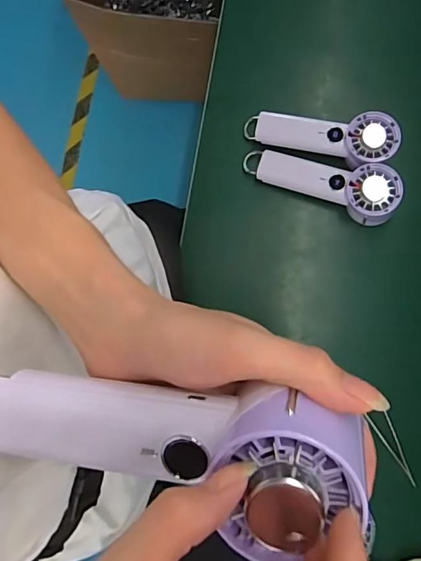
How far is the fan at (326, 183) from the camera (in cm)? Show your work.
Edge pixels: (249, 152), (392, 213)
Real size ≈ 19.3 cm
Size in pixels = √((392 - 249)² + (213 - 152)²) = 155 px
Focal length ≈ 470 px
Depth = focal length · real size / size in pixels = 470 · 19.3 / 155 = 58.5 cm
